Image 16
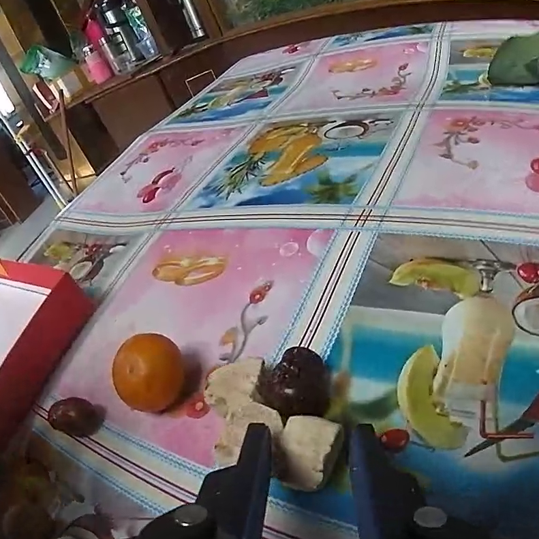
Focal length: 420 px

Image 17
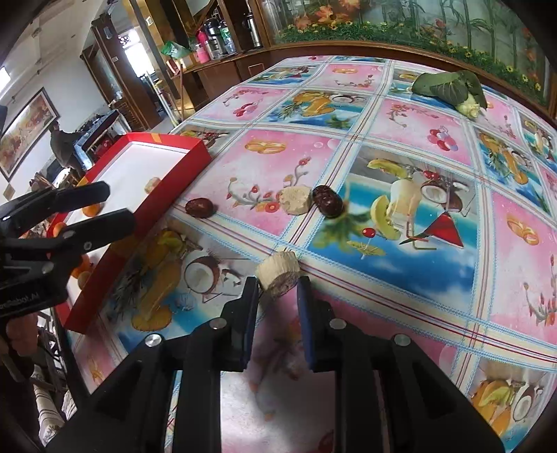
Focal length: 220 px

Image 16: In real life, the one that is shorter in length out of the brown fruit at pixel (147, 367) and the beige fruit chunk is the beige fruit chunk.
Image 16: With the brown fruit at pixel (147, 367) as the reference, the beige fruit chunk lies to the right in the picture.
